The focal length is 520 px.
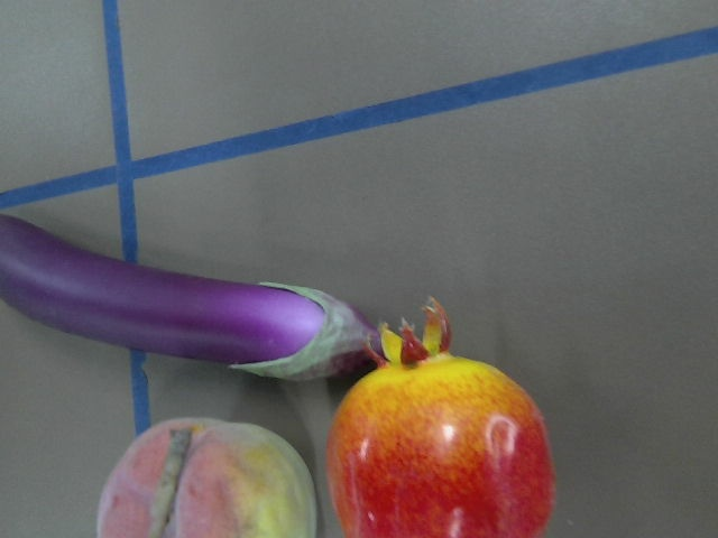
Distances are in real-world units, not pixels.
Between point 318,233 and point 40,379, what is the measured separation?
0.186 metres

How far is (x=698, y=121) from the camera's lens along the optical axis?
19.8 centimetres

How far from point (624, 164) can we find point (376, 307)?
118mm

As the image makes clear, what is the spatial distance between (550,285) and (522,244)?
0.066 ft

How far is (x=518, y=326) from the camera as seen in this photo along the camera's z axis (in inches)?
8.46

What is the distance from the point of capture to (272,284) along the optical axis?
240mm

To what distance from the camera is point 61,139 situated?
294 millimetres

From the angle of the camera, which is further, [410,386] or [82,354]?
[82,354]

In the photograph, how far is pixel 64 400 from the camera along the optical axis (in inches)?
11.30

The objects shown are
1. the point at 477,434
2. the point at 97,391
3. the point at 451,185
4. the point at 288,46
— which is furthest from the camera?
the point at 97,391

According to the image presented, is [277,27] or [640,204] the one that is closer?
[640,204]

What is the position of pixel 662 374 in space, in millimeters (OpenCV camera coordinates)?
(117, 41, 198)

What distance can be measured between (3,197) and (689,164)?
35.5 centimetres

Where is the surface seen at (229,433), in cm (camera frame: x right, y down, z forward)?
(-5.1, 6.6, 20.5)

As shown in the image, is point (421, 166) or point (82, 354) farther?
point (82, 354)

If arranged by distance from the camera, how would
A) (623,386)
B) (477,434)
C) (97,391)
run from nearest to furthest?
1. (477,434)
2. (623,386)
3. (97,391)

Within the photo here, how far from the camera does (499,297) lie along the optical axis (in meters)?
0.218

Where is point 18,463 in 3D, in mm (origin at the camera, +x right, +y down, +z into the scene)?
(-196, 113, 296)

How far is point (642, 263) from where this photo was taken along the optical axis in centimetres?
20.2

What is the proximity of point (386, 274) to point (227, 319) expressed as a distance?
72mm

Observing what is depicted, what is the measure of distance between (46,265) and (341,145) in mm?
150

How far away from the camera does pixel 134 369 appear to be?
0.898 ft

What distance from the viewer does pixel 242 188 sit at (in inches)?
10.13
